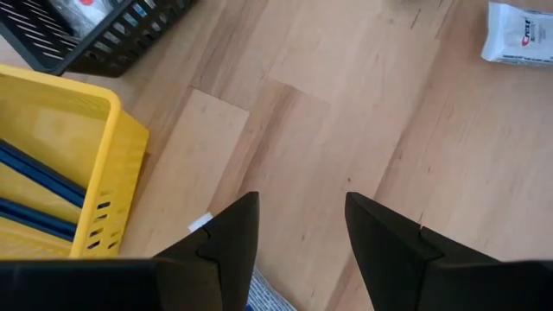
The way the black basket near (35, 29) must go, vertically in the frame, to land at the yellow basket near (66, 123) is down.
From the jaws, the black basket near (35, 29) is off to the left as seen in the photo.
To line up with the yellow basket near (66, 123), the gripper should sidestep left.
